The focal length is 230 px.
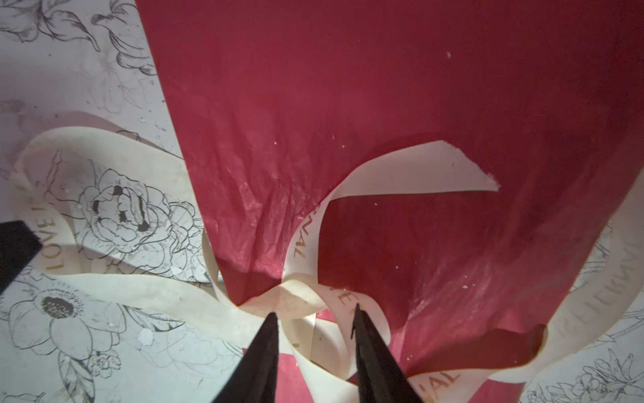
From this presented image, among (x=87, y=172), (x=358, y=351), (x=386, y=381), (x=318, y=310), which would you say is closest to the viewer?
(x=386, y=381)

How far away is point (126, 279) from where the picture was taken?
0.526 ft

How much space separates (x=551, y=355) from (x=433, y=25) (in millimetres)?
220

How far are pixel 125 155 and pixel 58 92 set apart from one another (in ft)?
0.194

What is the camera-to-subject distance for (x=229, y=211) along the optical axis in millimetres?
154

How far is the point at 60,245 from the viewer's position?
0.523 feet

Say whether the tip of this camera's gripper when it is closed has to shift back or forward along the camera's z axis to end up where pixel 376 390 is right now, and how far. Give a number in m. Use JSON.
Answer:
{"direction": "back", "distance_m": 0.029}

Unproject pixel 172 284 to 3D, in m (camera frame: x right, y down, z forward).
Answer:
(-0.101, 0.059, 0.160)

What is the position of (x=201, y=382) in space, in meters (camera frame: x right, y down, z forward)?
(-0.083, 0.127, 0.164)

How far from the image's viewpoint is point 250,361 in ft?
0.224

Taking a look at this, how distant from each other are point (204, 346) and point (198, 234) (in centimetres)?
7.6

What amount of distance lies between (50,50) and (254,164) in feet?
0.505

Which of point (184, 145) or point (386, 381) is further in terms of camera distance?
point (184, 145)

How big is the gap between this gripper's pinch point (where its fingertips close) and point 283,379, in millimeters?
101

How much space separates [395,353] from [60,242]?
24.6 cm

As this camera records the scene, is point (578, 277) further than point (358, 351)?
Yes

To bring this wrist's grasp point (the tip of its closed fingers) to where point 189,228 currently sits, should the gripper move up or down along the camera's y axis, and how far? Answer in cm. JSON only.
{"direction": "up", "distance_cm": 3.0}

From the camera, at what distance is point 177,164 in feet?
0.506

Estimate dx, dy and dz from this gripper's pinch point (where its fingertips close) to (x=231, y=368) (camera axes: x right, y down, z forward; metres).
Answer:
(-0.060, 0.066, 0.069)

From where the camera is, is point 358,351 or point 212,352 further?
point 212,352

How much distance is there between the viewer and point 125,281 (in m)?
0.160

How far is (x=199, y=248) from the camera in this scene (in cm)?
15.8

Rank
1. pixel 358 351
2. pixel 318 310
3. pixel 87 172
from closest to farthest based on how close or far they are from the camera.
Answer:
pixel 358 351
pixel 318 310
pixel 87 172

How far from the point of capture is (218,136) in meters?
0.152

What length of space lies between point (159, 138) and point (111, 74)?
5.0cm

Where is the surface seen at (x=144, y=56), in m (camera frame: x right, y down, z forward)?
(-0.114, -0.087, 0.150)

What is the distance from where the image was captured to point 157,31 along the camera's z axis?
14.9cm
